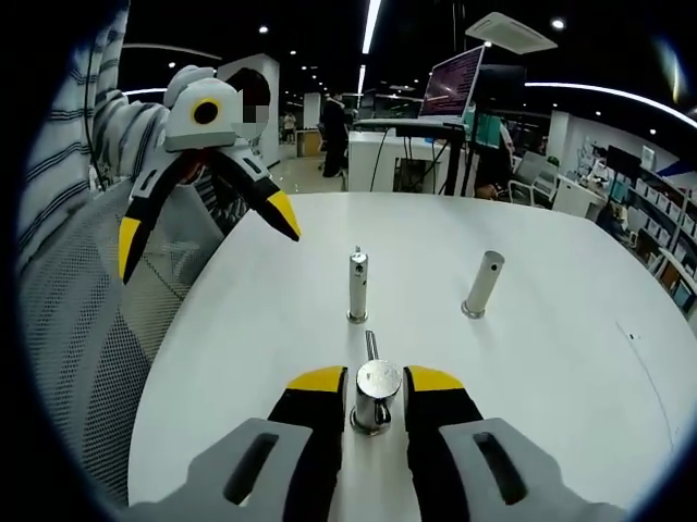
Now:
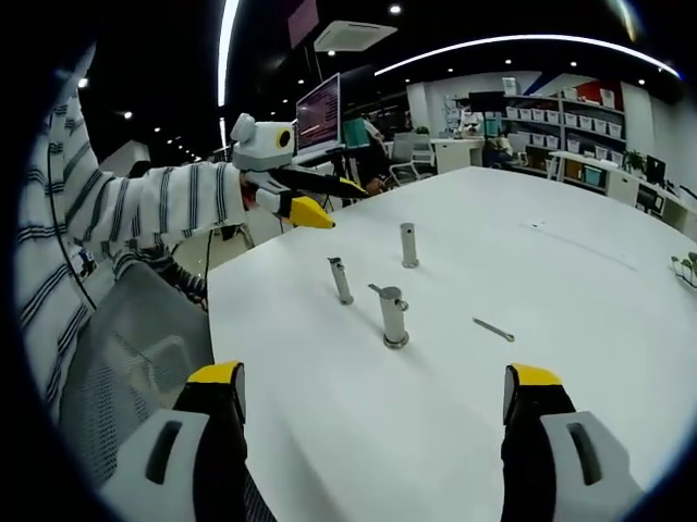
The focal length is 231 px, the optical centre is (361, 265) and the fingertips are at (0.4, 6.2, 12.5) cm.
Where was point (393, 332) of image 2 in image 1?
[369, 420]
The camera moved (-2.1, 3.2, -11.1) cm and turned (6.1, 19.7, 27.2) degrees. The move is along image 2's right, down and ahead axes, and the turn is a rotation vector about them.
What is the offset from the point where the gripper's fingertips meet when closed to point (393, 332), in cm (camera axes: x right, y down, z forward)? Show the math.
Match in image 1: (369, 420)
Lens distortion: too large to triangulate
Estimated depth ≈ 21.4 cm
Right of the camera ≈ 3.0 cm
Down from the camera ≈ 6.4 cm
Offset = (right, down, depth) - fingertips = (3.0, 6.4, 21.4) - (0.4, 6.2, 12.5) = (2.6, 0.2, 8.9) cm
Is that point where the fingertips would close? no
